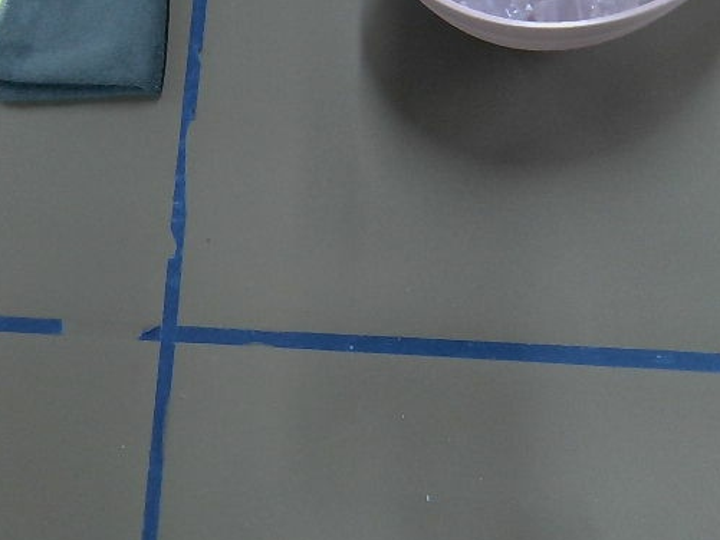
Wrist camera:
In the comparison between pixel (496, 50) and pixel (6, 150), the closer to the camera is pixel (496, 50).
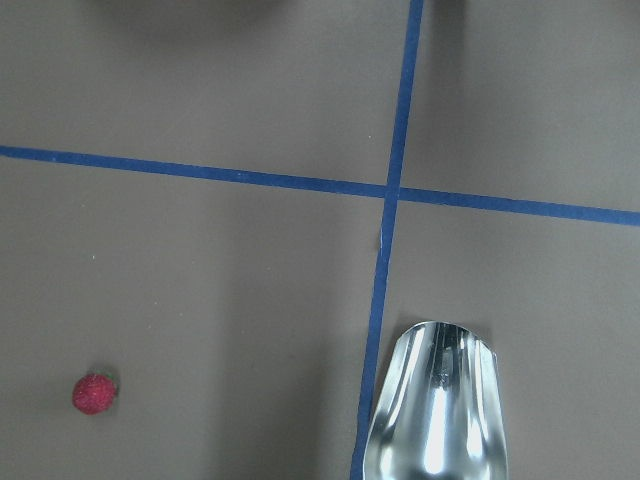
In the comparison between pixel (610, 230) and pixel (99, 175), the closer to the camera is pixel (610, 230).
